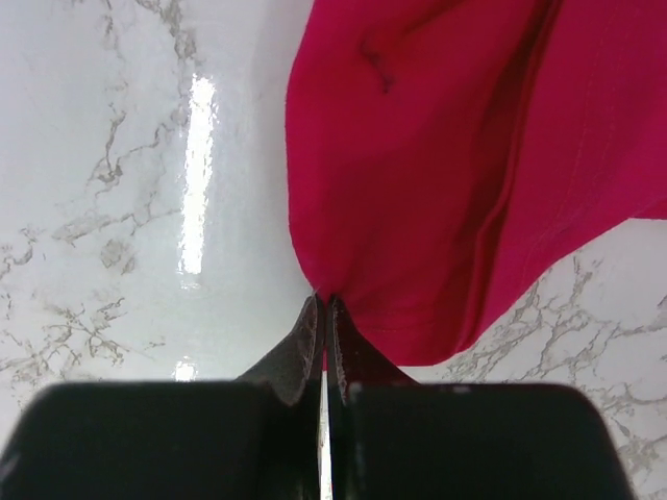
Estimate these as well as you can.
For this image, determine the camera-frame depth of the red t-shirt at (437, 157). About 13.0 centimeters
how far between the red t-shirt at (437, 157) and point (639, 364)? About 12.4 centimeters
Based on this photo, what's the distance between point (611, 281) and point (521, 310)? About 3.4 centimeters
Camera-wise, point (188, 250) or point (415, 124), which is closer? Point (415, 124)
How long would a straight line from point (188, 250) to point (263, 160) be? About 4.3 centimeters
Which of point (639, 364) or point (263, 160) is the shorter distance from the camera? Point (263, 160)
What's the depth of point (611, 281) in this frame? About 15.1 centimeters
